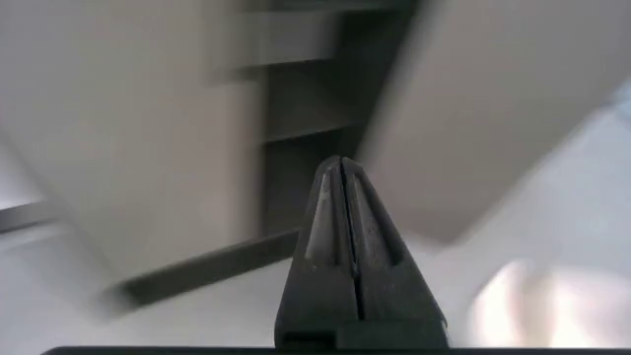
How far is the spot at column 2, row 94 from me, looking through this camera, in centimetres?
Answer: 15.4 centimetres.
